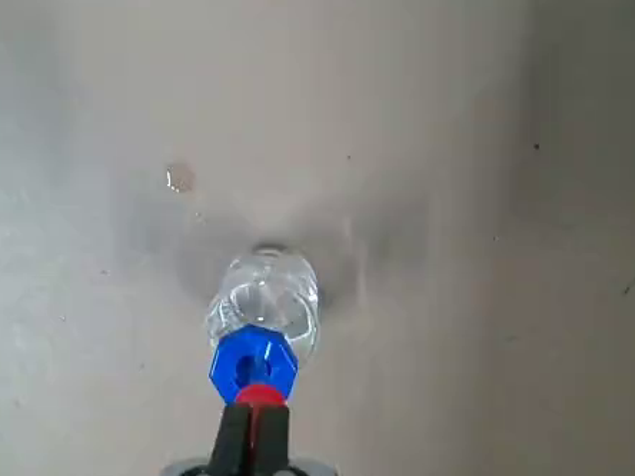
[INFO] point x=19, y=42 camera depth: 29.4 cm
[INFO] the dropper bottle at x=266, y=299 camera depth: 26.2 cm
[INFO] point x=220, y=80 camera depth: 30.0 cm
[INFO] point x=414, y=376 camera depth: 33.9 cm
[INFO] point x=551, y=25 camera depth: 29.5 cm
[INFO] point x=348, y=102 camera depth: 30.3 cm
[INFO] Euclidean distance point x=551, y=25 to the dropper bottle at x=266, y=299: 20.6 cm
[INFO] point x=115, y=356 range from camera: 33.6 cm
